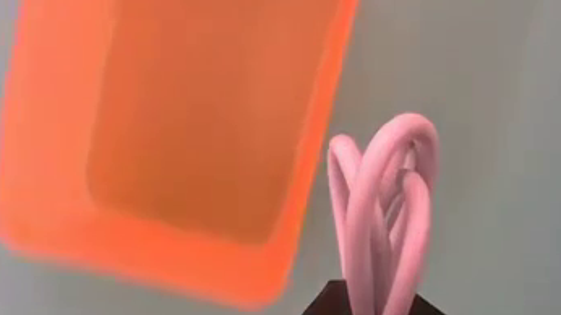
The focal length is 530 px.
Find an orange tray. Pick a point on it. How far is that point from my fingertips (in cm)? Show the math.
Where the fingertips would meet: pixel (369, 304), depth ≈ 11.0 cm
Orange tray: pixel (187, 94), depth ≈ 27.9 cm
Forward = object depth - fingertip depth = 27.9 - 11.0 = 16.9 cm
Right of the fingertips ≈ -8.1 cm
Down from the fingertips ≈ -8.2 cm
Total distance = sqrt(forward^2 + right^2 + down^2) = sqrt(16.9^2 + (-8.1)^2 + (-8.2)^2) = 20.5 cm
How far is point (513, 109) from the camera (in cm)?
28.5
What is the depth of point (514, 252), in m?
0.297
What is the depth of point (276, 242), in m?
0.293
